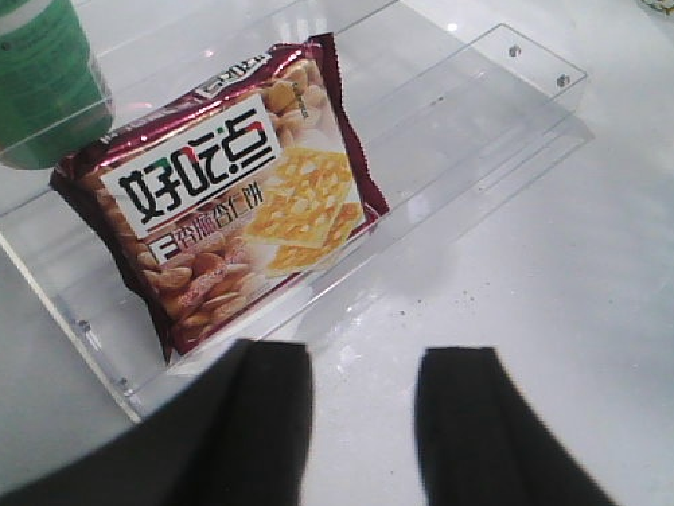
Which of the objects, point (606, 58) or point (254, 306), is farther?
point (606, 58)

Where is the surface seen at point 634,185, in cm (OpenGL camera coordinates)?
(19.0, 4.3, -41.3)

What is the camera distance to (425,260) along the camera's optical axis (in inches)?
15.45

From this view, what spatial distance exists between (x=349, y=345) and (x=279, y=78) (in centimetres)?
14.7

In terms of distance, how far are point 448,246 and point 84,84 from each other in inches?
8.52

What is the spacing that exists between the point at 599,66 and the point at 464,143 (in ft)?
0.422

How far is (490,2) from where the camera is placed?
53.2cm

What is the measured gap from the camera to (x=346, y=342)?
1.198 feet

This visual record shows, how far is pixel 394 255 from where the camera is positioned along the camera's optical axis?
0.396m

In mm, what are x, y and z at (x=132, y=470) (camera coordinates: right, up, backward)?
(-23, -25, -79)

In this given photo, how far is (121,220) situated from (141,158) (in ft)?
0.096

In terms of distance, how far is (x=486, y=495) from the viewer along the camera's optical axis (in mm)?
76

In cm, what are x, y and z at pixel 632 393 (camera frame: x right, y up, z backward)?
(15.2, -7.2, -33.6)

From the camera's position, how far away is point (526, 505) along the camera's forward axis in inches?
2.95

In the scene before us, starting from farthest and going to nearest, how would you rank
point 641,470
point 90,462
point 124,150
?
point 641,470 > point 124,150 > point 90,462

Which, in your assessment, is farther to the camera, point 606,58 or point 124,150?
point 606,58

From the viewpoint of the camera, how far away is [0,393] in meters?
0.366

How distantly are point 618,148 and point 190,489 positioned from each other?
42.0cm

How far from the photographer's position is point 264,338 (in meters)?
0.369

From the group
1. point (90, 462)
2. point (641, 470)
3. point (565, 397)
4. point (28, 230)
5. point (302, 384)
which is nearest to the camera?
point (90, 462)

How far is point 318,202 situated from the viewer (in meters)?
0.352

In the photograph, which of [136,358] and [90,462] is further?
[136,358]

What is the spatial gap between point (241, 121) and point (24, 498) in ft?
0.817
